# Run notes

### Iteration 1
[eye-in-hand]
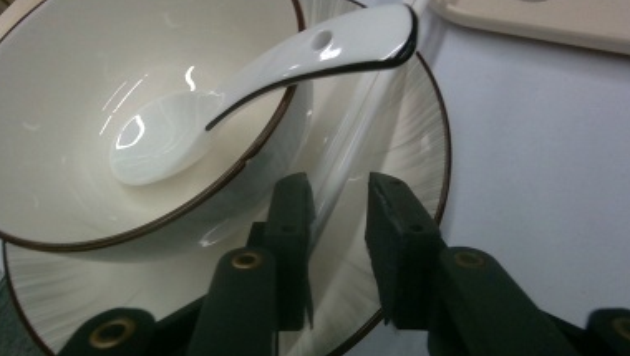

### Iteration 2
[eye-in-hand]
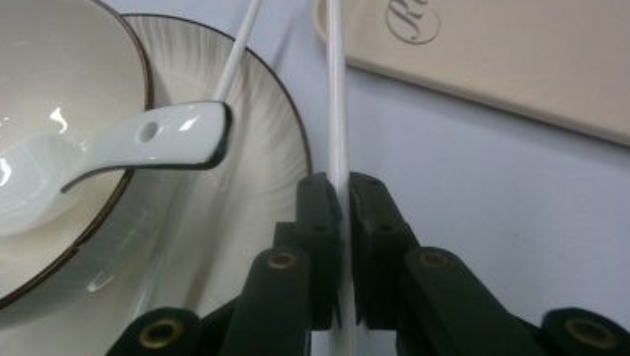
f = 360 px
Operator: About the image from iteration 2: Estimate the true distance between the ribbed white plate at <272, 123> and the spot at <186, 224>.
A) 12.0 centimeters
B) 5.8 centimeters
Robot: B)
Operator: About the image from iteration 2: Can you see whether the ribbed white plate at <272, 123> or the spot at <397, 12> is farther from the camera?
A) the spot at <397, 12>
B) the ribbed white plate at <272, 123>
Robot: A)

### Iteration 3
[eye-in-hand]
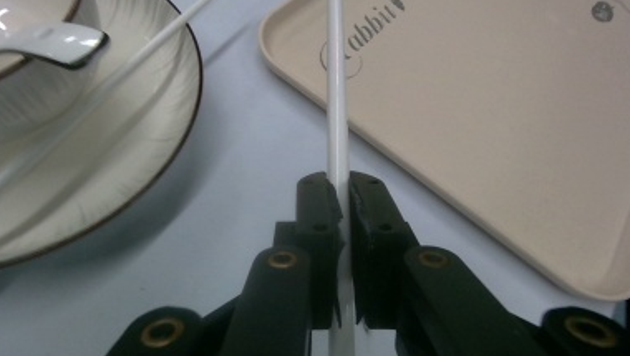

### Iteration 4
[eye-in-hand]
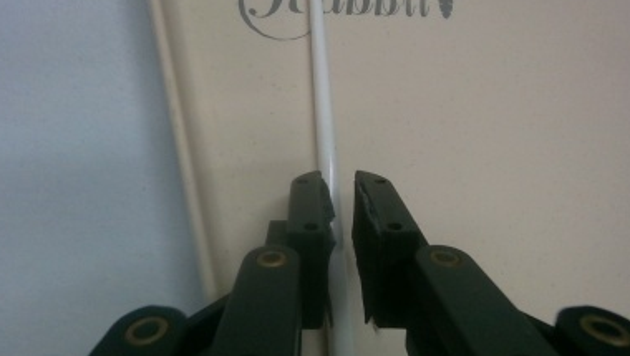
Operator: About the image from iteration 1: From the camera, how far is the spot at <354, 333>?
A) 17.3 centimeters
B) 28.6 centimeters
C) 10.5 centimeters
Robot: C)
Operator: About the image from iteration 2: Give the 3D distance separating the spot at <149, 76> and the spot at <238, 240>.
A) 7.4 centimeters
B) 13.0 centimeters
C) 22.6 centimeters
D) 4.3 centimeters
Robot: A)
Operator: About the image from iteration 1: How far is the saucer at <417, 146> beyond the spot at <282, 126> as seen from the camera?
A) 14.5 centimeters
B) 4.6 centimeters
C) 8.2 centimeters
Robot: B)
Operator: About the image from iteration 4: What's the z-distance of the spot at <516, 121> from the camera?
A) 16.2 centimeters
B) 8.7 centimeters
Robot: A)
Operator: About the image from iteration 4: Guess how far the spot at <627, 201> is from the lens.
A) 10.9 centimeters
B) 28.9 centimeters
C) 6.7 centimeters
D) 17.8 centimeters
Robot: D)
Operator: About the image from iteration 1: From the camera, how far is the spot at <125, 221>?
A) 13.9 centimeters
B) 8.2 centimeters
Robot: A)
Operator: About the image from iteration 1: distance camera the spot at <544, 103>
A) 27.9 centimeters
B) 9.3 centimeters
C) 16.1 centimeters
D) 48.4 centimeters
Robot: C)
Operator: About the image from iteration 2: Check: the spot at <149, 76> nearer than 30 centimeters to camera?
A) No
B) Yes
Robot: B)
